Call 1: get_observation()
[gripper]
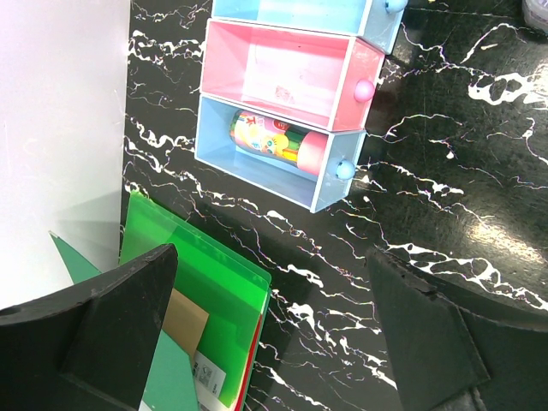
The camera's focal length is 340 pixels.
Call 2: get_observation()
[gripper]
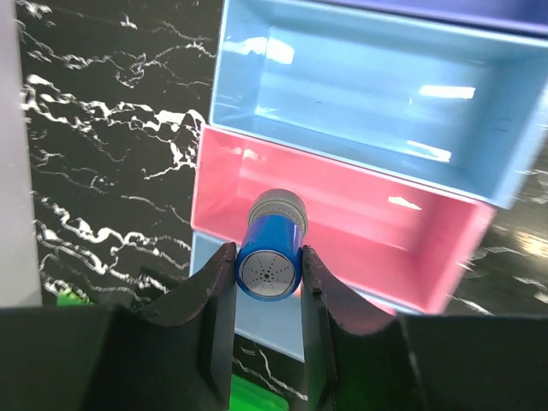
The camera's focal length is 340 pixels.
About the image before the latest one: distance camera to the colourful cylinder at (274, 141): 35.6 cm
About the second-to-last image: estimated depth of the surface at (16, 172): 46.4 cm
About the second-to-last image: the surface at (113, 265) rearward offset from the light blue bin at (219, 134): 26.7 cm
